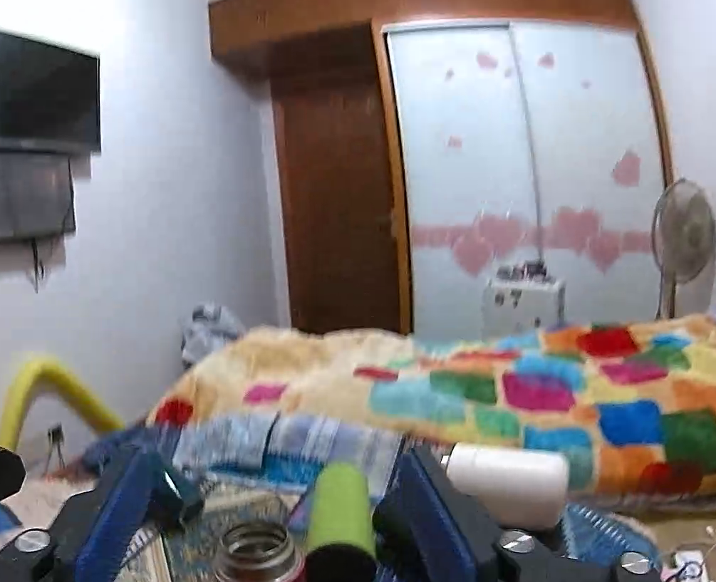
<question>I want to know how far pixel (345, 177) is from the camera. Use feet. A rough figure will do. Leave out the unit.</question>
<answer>10</answer>
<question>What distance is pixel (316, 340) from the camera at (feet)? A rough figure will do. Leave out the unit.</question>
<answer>4</answer>
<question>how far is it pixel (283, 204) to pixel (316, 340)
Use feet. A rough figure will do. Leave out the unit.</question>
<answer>7</answer>
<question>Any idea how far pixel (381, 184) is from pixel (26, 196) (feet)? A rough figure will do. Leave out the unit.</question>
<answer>7</answer>
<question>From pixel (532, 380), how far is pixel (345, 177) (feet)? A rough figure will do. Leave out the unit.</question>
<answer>7</answer>
